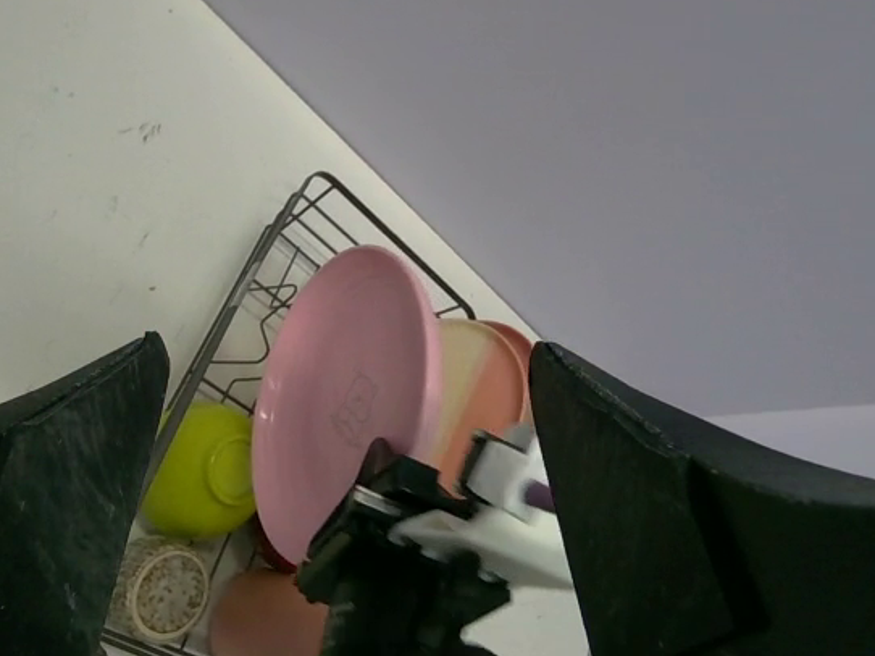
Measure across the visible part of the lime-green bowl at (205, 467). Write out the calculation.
Physical span ≈ 10.2 cm
Edge pixels: (197, 401), (197, 538)
Span in the image = 538 − 401 = 137 px
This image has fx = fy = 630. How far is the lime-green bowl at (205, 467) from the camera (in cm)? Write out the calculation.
Distance from the camera = focal length × physical span / span in the image = 630 × 10.2 / 137 = 46.9 cm
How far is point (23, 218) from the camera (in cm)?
49.4
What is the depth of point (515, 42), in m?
0.595
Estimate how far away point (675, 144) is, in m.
0.624
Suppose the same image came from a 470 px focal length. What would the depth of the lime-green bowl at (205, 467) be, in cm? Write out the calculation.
Distance from the camera = focal length × physical span / span in the image = 470 × 10.2 / 137 = 35.0 cm
